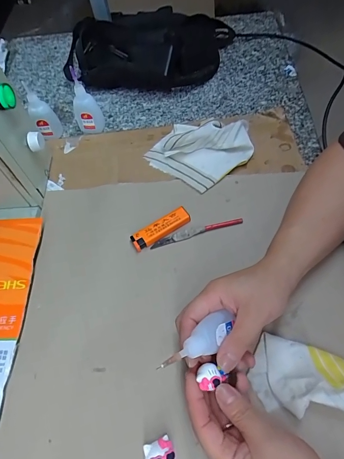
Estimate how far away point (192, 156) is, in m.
0.443
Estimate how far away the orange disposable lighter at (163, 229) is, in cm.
41.0
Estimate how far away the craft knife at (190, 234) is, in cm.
40.2
